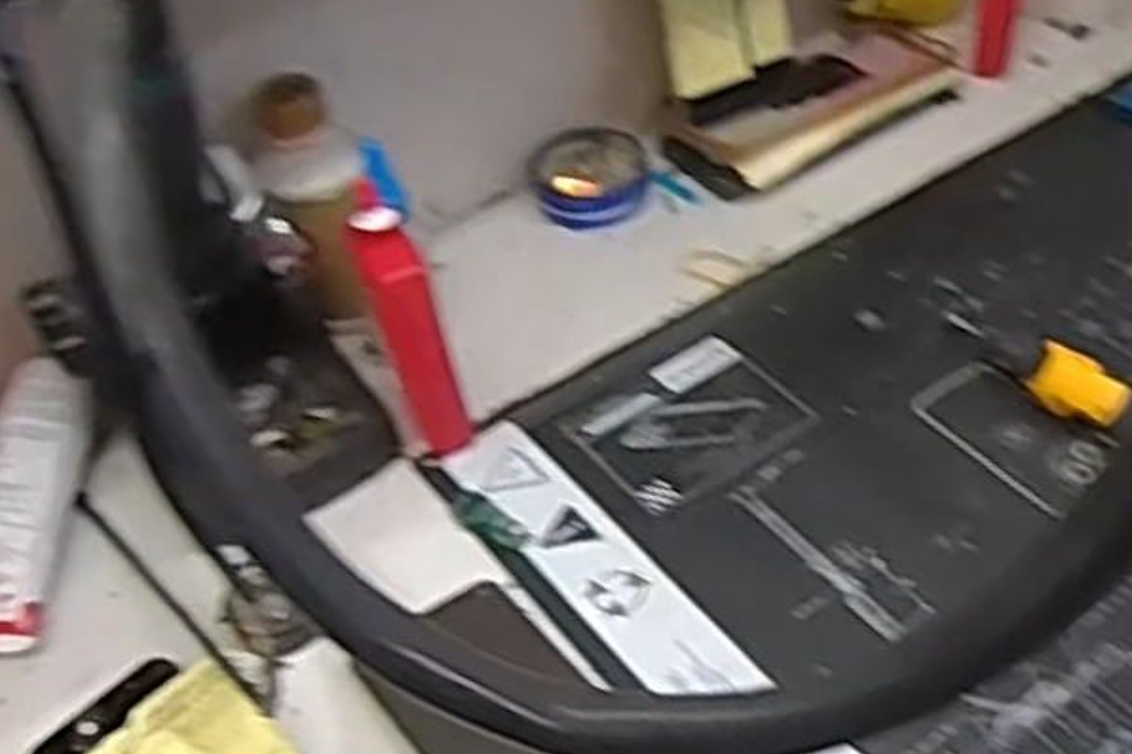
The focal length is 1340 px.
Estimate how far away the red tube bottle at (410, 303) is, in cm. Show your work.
Opposite edges: (364, 179), (449, 456)
Physical size ≈ 12.4 cm
Apparent size = √((449 - 364)² + (456 - 179)²) = 290 px
Distance from the camera = focal length · physical size / apparent size = 1340 · 12.4 / 290 = 57.3 cm
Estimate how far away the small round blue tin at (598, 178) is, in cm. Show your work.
Opposite edges: (527, 177), (655, 177)
Physical size ≈ 6.9 cm
Apparent size = 655 - 527 = 128 px
Distance from the camera = focal length · physical size / apparent size = 1340 · 6.9 / 128 = 72.2 cm
